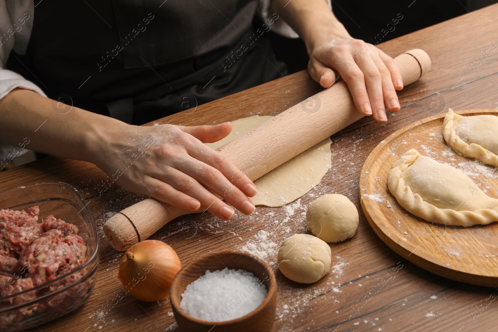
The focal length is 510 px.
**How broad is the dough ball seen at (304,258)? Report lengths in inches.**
1.8 inches

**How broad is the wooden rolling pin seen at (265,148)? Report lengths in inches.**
1.9 inches

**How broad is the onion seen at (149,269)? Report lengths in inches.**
2.1 inches

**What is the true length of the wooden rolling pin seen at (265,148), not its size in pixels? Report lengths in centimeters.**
41.5 centimeters

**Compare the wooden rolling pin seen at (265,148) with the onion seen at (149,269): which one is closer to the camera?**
The onion

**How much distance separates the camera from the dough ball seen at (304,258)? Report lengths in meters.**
0.451 meters

